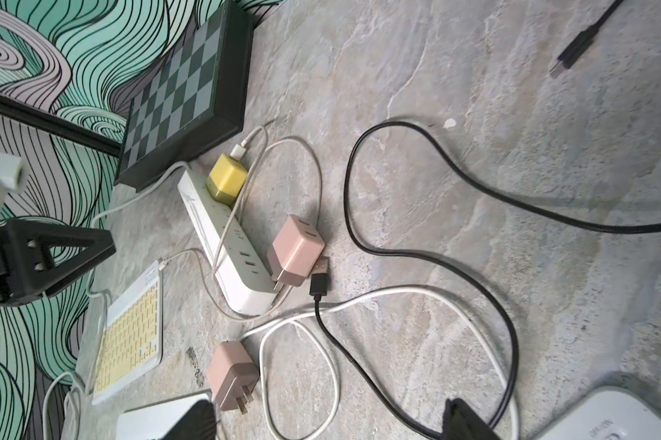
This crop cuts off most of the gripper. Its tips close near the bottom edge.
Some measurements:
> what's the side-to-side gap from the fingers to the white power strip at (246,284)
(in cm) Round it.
7 to the left
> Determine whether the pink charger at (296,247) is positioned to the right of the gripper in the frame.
no
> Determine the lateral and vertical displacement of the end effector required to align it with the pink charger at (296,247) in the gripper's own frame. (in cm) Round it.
2 to the left, then 3 down
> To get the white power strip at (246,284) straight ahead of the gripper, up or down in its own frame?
down
